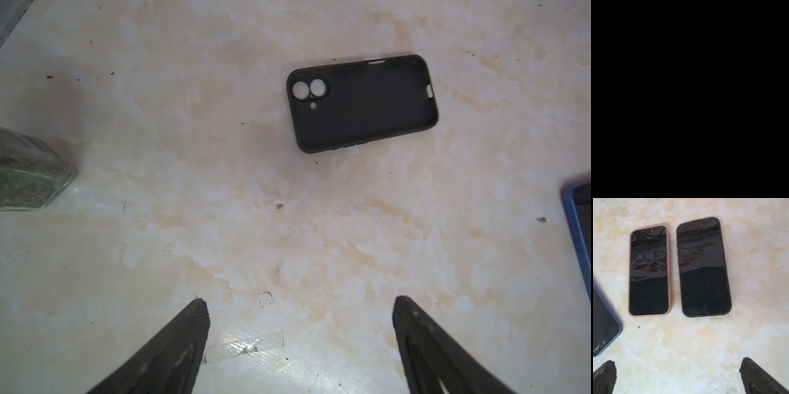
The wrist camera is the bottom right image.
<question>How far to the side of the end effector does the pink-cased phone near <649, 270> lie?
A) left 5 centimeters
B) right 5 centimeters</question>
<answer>A</answer>
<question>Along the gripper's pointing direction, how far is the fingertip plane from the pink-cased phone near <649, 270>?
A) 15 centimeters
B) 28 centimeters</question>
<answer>A</answer>
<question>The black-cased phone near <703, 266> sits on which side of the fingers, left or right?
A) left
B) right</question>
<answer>B</answer>
